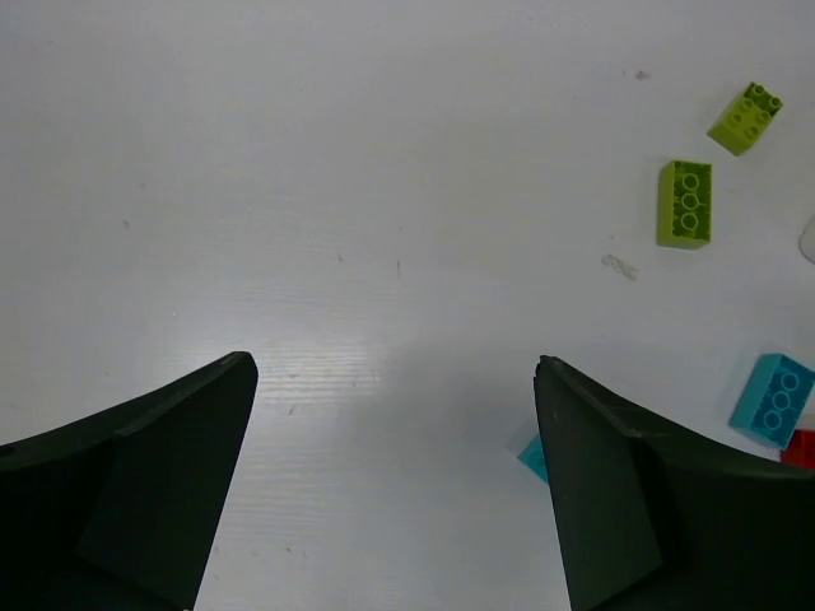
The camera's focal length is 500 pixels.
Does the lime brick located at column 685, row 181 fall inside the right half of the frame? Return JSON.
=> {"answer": "yes"}
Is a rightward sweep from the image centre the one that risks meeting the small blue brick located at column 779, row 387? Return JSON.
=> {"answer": "yes"}
